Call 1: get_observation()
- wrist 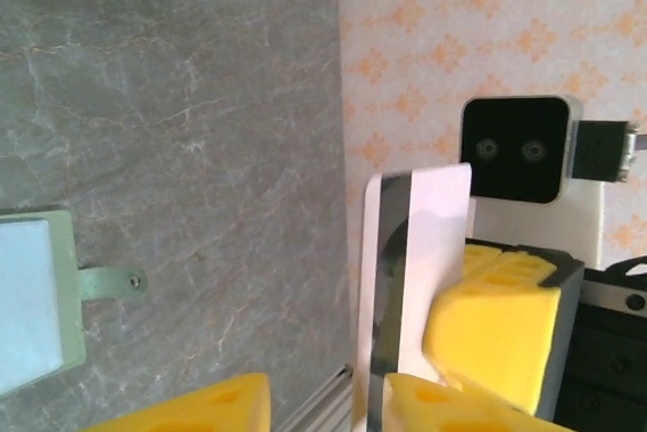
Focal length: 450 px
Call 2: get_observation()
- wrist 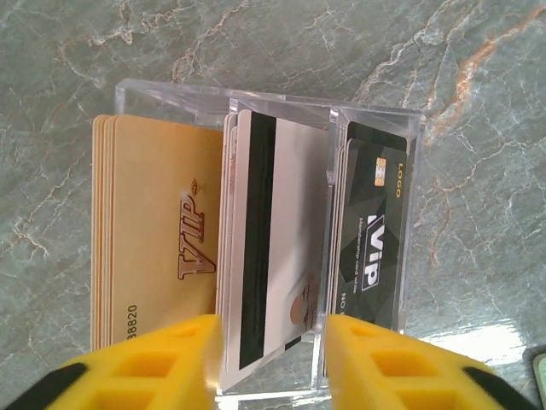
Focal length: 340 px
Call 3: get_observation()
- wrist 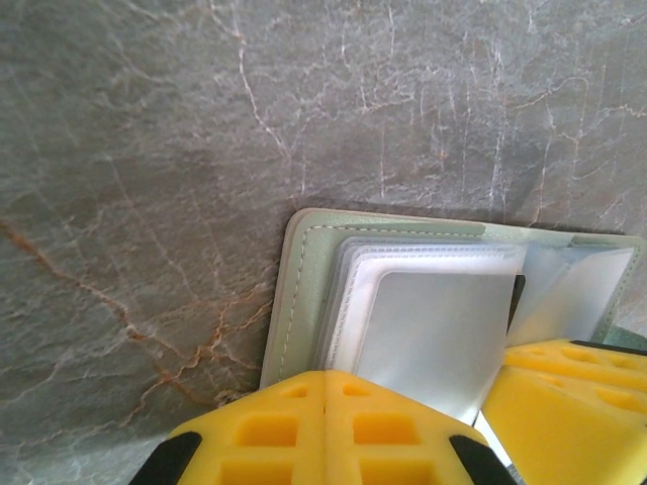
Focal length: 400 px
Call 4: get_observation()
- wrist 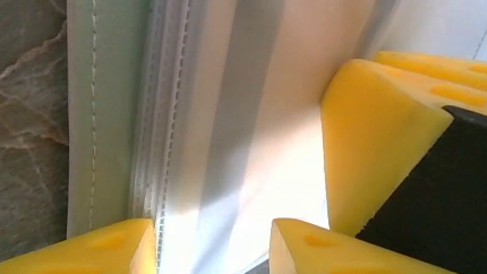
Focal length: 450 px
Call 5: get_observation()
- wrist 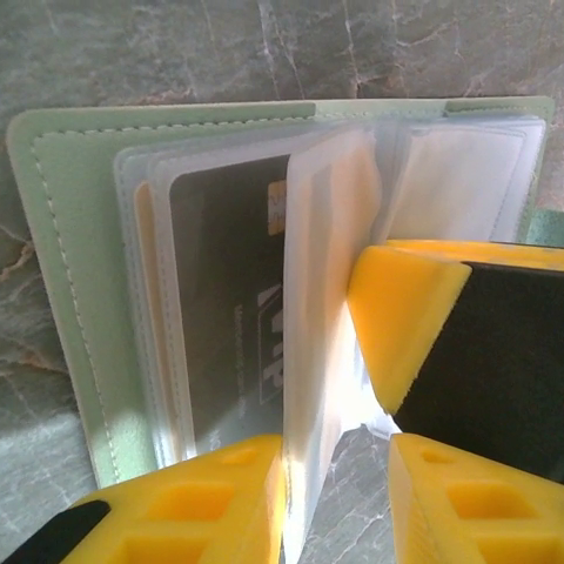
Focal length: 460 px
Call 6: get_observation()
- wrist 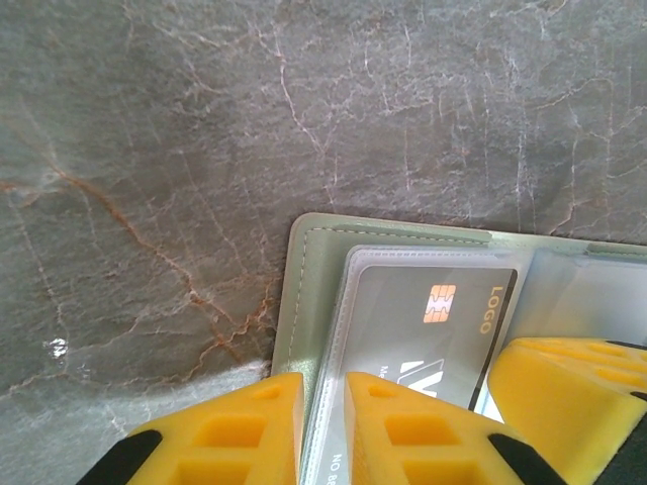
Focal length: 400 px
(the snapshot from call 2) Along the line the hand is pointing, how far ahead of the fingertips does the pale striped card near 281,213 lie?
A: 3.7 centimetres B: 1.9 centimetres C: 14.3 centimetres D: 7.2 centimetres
A
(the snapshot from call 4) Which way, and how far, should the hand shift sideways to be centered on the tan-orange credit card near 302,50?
1.9 centimetres right.
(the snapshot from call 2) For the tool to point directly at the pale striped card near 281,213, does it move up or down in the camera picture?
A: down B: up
B
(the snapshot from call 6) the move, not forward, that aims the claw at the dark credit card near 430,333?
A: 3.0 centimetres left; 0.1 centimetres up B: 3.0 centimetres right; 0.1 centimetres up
B
